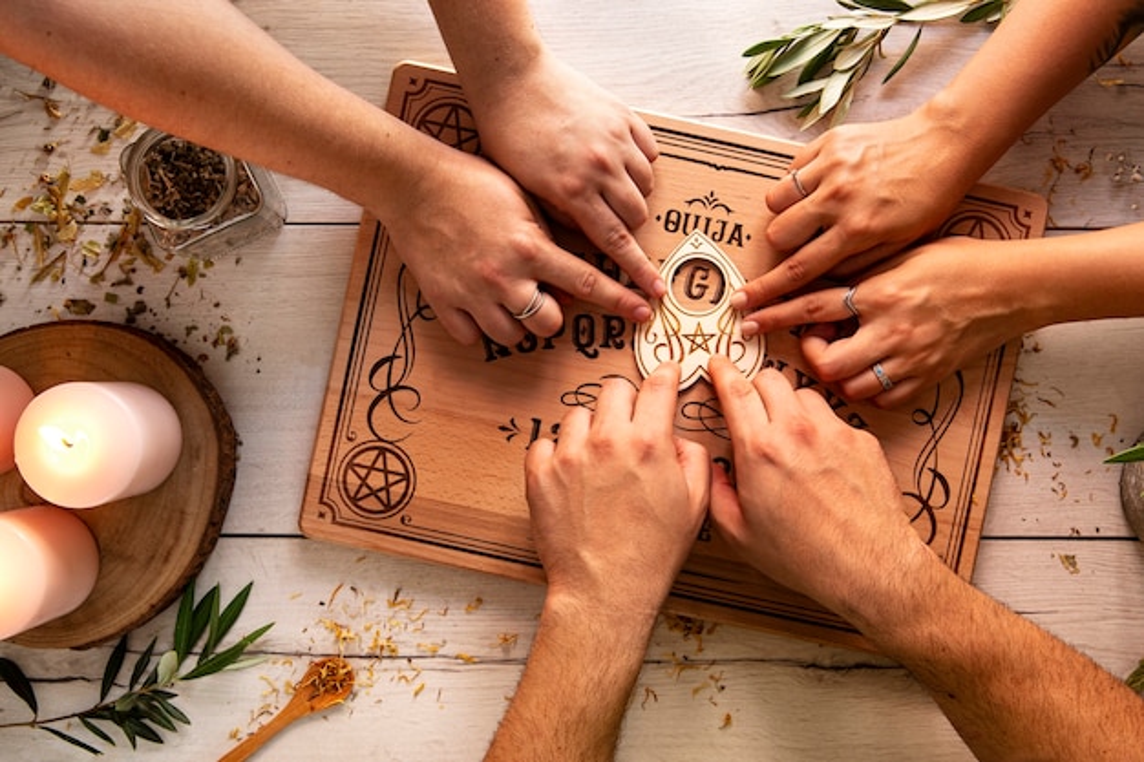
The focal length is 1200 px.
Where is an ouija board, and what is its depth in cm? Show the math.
Location: (503, 399)
Opposite edges: (328, 393), (1007, 382)
Span in pixels = √((1007 − 328)² + (393 − 382)²) = 679 px
Real span ≈ 38.6 cm
Distance = focal length × real span ÷ span in pixels = 1200 × 38.6 ÷ 679 = 68.2 cm
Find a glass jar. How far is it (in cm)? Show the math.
Location: (198, 196)
Opposite edges: (119, 165), (278, 227)
Span in pixels = √((278 − 119)² + (227 − 165)²) = 171 px
Real span ≈ 9.5 cm
Distance = focal length × real span ÷ span in pixels = 1200 × 9.5 ÷ 171 = 66.7 cm
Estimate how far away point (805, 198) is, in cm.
66.9
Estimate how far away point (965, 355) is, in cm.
66.6
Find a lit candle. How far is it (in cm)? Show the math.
Location: (97, 443)
Opposite edges: (17, 454), (181, 430)
Span in pixels = √((181 − 17)² + (454 − 430)²) = 166 px
Real span ≈ 8.6 cm
Distance = focal length × real span ÷ span in pixels = 1200 × 8.6 ÷ 166 = 62.2 cm
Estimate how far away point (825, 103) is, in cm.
69.4
